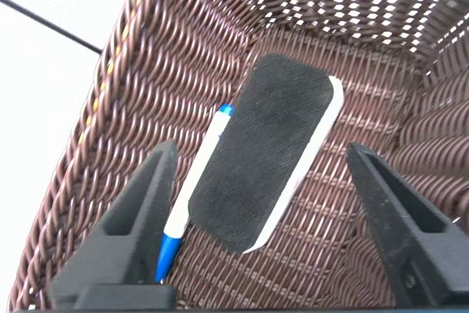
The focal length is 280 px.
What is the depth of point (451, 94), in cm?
14.4
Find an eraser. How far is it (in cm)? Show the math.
Pixel: (264, 151)
Opposite edges: (219, 241), (308, 65)
Span in the image = √((308 − 219)² + (241 − 65)²) = 197 px
Actual span ≈ 12.4 cm
Depth = focal length × actual span / span in the image = 280 × 12.4 / 197 = 17.6 cm
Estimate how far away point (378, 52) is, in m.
0.19
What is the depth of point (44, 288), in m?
0.17
